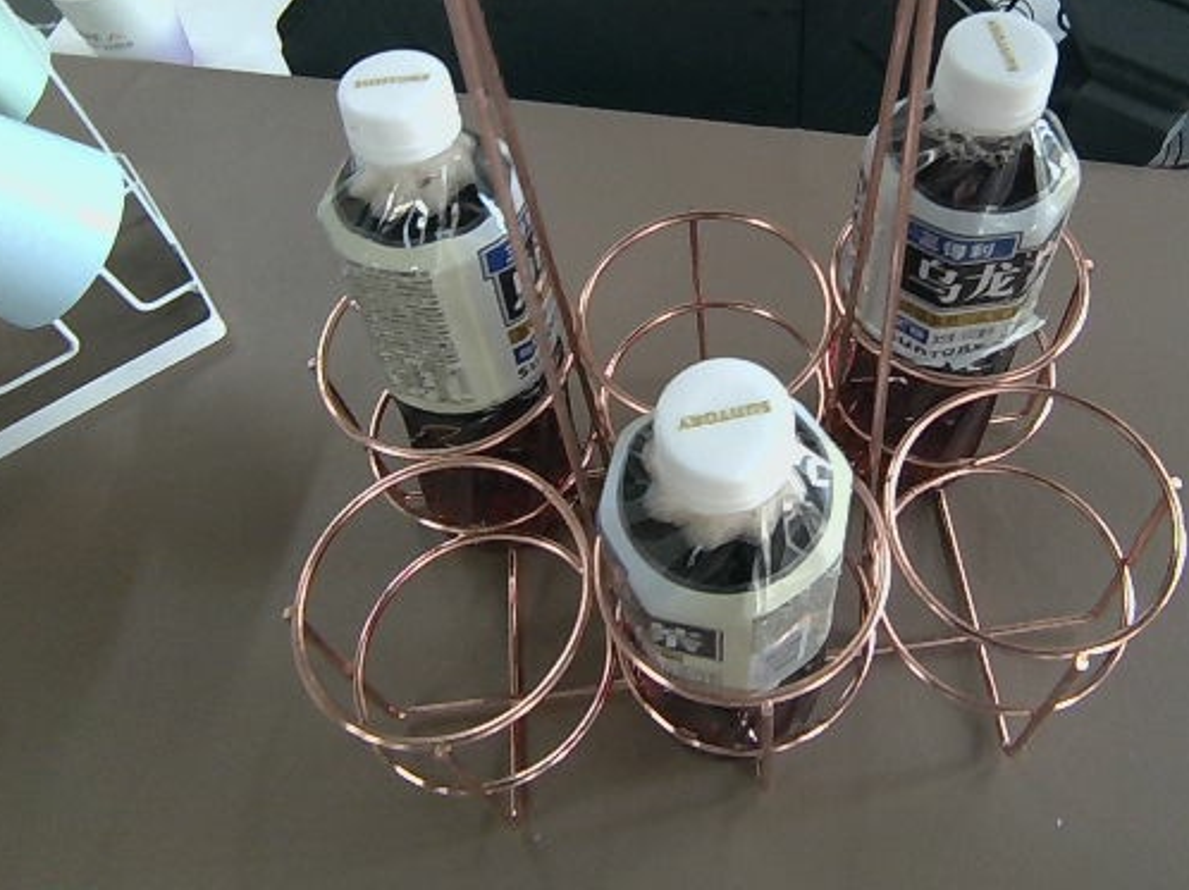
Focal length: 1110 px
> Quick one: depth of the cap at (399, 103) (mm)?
292 millimetres, roughly.
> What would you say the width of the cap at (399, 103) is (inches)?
1.1 inches or so.
